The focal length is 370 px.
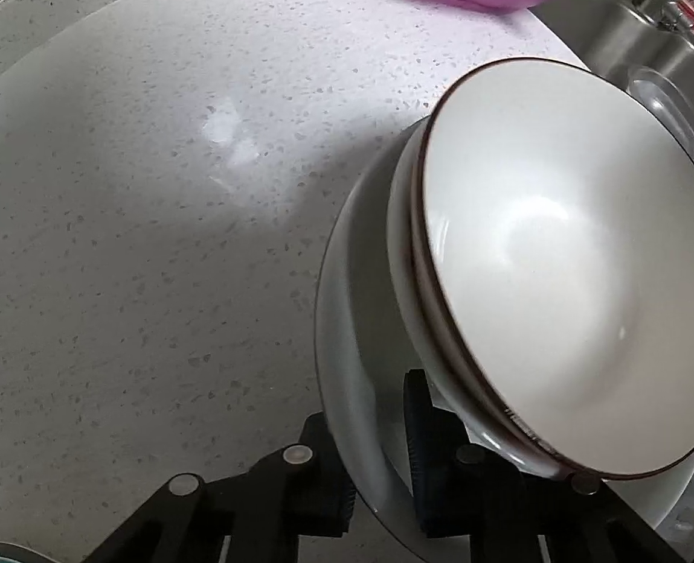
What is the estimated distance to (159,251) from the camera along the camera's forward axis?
0.11m

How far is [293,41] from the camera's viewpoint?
5.80 inches

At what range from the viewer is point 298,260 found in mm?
116

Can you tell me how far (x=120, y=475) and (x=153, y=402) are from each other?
2.9cm

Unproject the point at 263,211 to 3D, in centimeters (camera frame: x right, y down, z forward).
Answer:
(-2.8, -2.3, 12.0)

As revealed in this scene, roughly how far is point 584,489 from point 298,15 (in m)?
0.22

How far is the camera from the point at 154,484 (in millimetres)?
92

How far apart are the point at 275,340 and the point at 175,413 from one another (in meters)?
0.04

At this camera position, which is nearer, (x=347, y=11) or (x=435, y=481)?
(x=435, y=481)

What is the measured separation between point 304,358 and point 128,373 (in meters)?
0.06

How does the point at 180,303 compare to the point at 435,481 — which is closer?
the point at 435,481

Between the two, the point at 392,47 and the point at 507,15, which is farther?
the point at 507,15

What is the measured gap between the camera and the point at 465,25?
0.552 ft

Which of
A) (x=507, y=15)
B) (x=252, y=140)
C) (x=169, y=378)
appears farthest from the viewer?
(x=507, y=15)

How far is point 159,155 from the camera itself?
12.3 cm

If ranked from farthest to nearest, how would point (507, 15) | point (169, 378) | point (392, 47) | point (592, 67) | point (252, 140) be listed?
1. point (592, 67)
2. point (507, 15)
3. point (392, 47)
4. point (252, 140)
5. point (169, 378)

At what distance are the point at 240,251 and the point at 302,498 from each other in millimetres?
76

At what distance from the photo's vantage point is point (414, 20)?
16.3cm

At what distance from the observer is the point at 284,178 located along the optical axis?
0.12 m

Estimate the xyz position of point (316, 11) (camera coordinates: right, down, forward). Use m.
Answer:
(-0.020, -0.141, 0.157)

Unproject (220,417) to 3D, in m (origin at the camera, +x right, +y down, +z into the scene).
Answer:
(-0.038, 0.039, 0.101)

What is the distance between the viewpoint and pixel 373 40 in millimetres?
153
